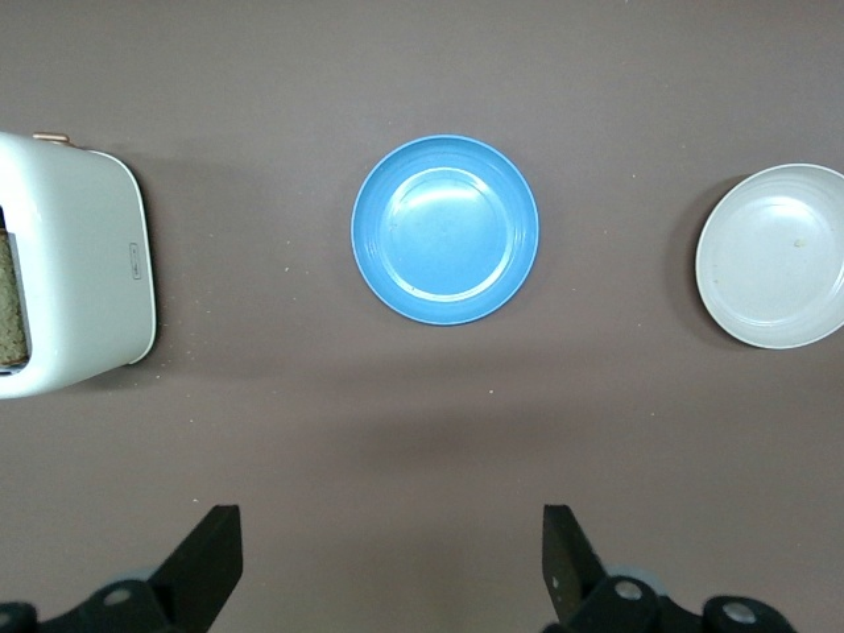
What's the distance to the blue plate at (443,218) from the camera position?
0.56 meters
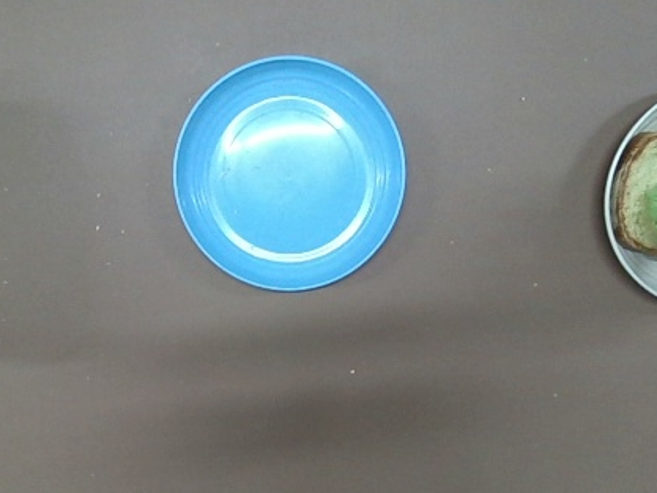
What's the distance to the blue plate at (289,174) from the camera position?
0.54 meters
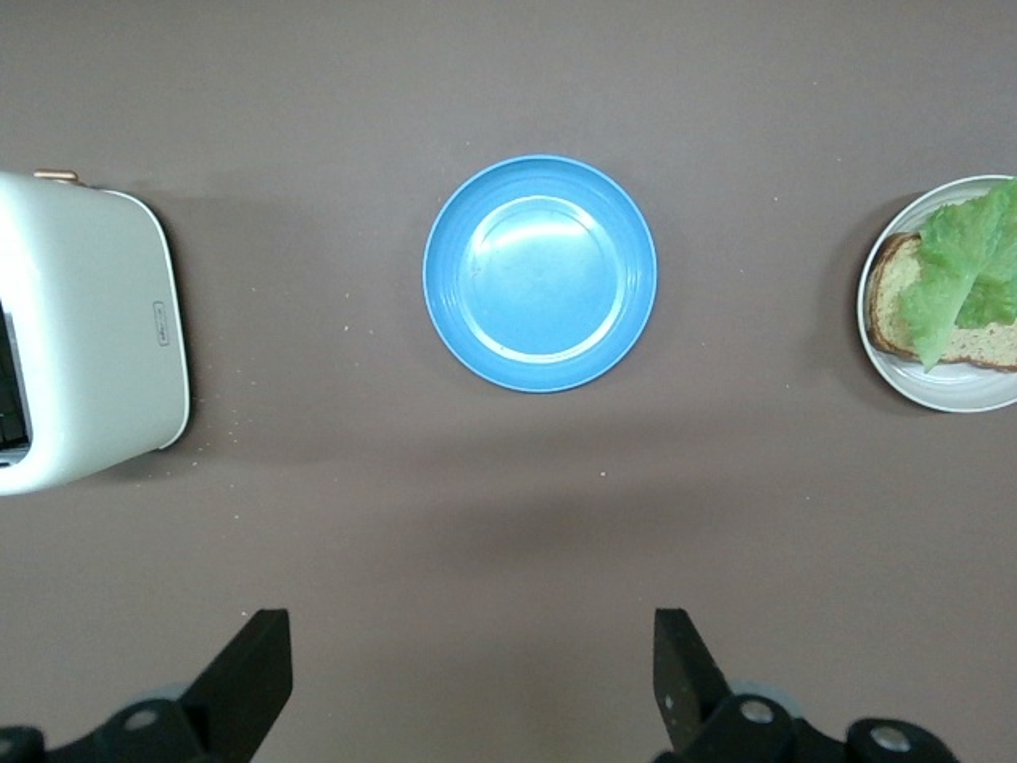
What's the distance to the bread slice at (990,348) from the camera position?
0.53 meters
